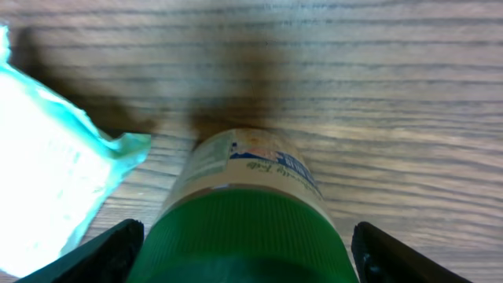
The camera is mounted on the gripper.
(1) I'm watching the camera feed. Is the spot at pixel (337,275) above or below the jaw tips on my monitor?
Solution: In the photo, the spot at pixel (337,275) is below the jaw tips.
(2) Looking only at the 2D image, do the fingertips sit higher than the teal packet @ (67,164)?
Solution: No.
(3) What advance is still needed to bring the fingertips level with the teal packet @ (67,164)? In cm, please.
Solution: Approximately 1.8 centimeters.
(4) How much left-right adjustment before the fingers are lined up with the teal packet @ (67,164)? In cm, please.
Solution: 7.5 centimeters to the left or so.
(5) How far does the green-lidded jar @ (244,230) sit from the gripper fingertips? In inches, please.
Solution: The fingertips are 1.3 inches from the green-lidded jar @ (244,230).
